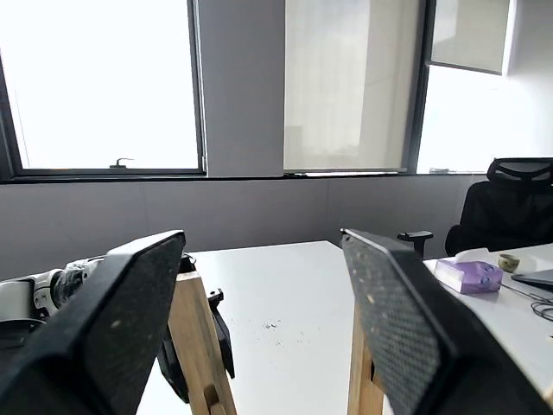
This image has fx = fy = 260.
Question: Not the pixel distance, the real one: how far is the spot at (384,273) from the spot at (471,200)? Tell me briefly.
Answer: I'd say 192.8 cm.

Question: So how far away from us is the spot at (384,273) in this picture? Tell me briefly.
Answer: 7.4 cm.

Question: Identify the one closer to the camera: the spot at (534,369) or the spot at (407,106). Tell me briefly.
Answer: the spot at (534,369)

